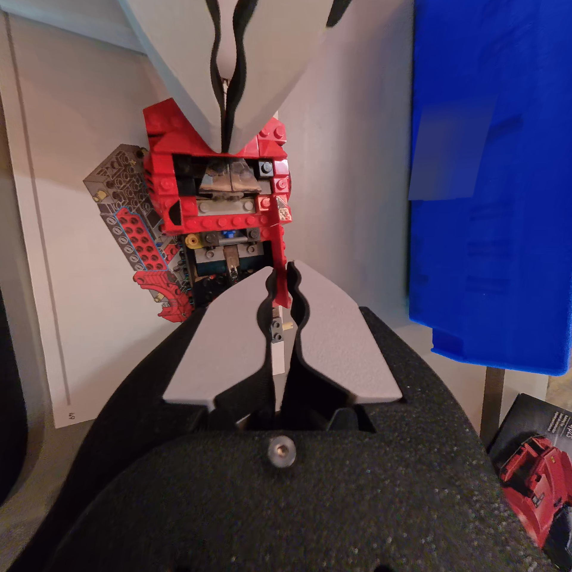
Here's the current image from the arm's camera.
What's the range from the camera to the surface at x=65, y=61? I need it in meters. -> 0.108m
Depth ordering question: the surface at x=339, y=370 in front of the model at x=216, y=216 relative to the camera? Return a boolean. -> true
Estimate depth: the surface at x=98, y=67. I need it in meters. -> 0.113m
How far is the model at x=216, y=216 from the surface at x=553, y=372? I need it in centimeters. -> 19.9cm
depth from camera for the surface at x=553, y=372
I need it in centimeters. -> 12.8cm
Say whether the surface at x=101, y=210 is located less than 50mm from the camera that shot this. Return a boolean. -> false
